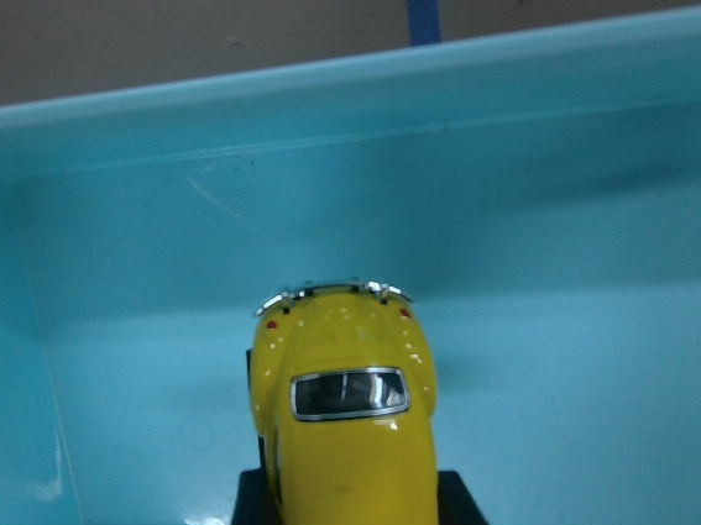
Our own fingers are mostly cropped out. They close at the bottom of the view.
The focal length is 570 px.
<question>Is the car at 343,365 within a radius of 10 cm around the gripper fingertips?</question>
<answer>Yes.</answer>
